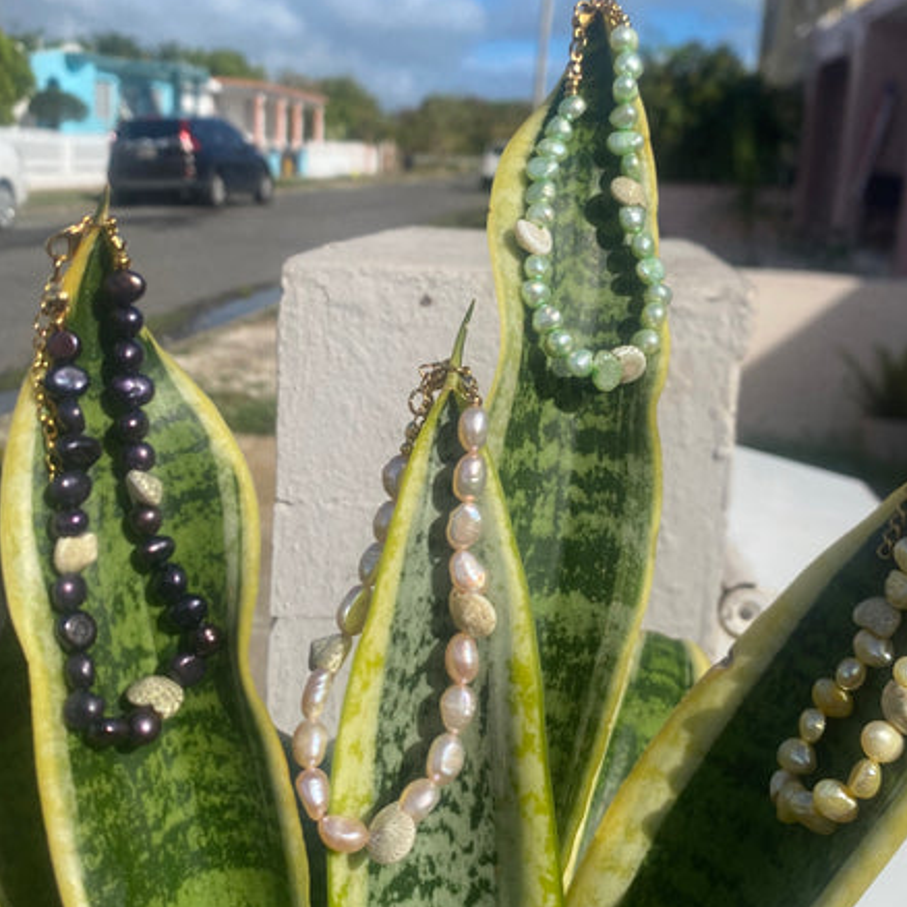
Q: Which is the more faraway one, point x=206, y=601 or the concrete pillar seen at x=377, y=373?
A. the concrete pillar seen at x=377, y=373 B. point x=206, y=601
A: A. the concrete pillar seen at x=377, y=373
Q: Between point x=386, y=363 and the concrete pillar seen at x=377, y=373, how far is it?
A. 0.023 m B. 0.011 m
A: B. 0.011 m
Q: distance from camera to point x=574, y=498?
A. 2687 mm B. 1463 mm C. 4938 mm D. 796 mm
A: D. 796 mm
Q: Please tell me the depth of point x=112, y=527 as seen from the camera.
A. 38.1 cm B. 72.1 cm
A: B. 72.1 cm
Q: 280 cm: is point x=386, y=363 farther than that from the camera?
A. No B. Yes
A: A. No
